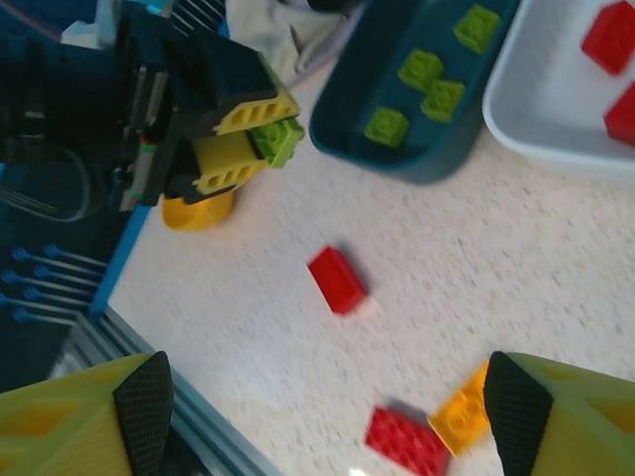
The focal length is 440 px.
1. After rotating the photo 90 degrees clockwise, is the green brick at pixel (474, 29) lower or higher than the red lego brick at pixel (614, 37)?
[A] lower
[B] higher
B
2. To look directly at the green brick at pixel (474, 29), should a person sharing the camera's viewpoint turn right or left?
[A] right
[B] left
A
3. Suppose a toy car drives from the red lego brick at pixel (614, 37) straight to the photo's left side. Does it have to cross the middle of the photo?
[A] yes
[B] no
A
